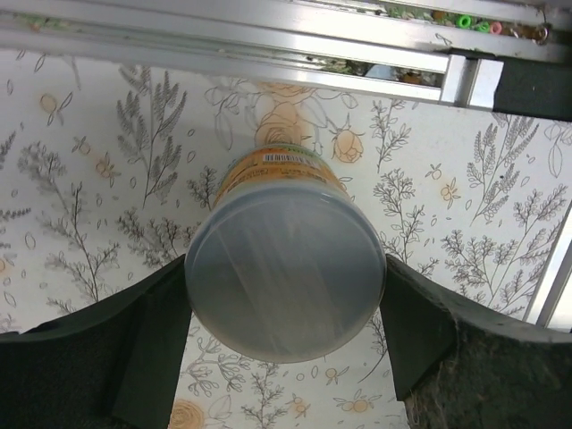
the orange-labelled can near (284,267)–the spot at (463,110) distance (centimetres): 14.9
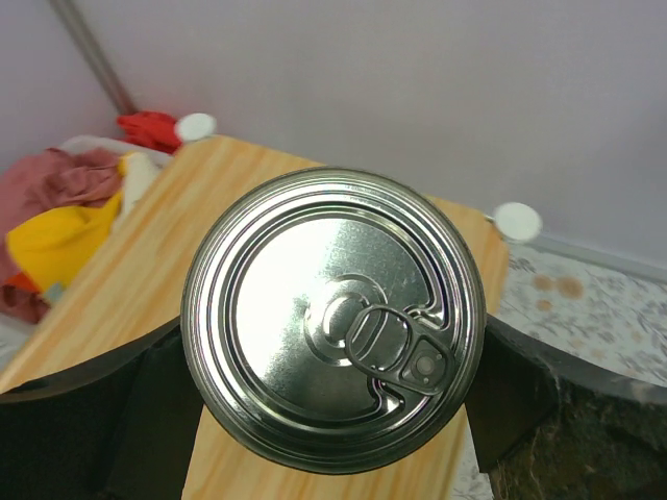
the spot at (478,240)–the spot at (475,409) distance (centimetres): 21.7
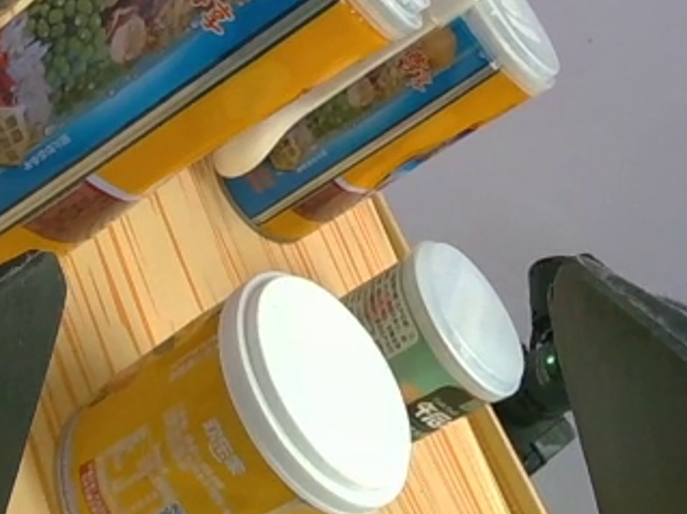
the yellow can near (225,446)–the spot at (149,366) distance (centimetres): 3.5
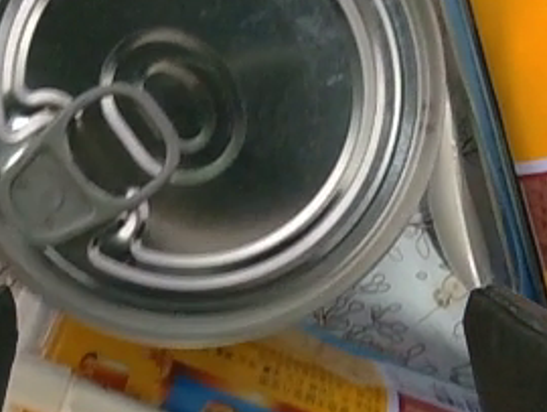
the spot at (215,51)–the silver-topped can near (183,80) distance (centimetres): 0.7
